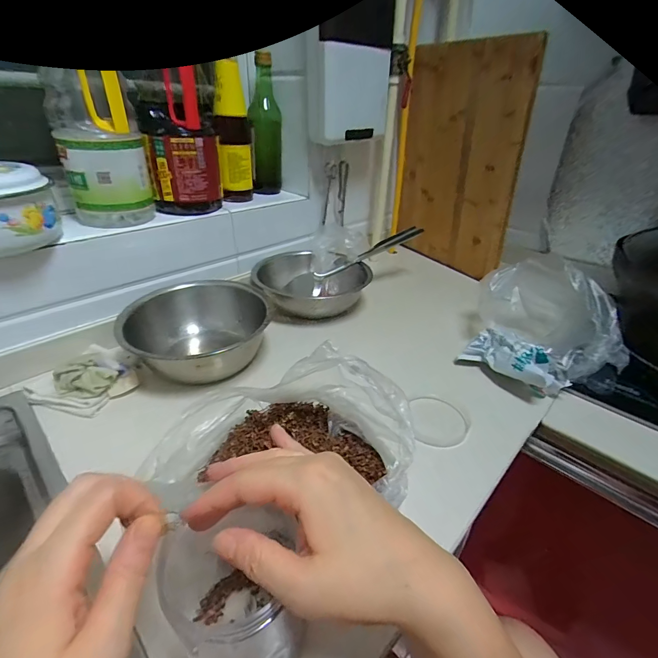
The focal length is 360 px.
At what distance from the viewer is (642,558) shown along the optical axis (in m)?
0.50

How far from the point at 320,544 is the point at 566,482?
0.49 meters

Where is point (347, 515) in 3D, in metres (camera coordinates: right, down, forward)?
(0.010, 0.099, 0.194)

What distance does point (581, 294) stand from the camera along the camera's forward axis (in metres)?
0.53

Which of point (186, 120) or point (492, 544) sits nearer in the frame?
point (186, 120)

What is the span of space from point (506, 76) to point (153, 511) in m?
0.84

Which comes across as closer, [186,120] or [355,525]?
[355,525]

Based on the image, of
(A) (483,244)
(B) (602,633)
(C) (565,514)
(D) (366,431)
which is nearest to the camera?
(D) (366,431)

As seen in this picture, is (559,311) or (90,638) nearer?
(90,638)

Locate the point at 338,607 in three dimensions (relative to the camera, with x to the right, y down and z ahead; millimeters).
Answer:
(4, 134, 175)

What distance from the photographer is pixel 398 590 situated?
18.1cm

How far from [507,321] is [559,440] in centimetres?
25.5

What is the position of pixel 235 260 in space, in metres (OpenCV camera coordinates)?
(-0.179, -0.131, 0.698)

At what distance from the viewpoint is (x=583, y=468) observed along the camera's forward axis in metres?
0.48

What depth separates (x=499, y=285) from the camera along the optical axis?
589 millimetres

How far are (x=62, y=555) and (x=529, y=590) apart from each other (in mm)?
856

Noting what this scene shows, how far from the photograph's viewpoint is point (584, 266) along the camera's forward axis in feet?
2.66

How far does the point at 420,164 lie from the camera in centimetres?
95.2

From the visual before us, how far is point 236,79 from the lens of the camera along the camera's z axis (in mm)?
630

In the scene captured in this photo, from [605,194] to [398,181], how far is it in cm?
45.5

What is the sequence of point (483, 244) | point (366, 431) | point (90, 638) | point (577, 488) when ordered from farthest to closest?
point (483, 244) > point (577, 488) > point (366, 431) > point (90, 638)

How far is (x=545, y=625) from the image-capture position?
28.07 inches

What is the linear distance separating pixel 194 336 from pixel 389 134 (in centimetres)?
63.4
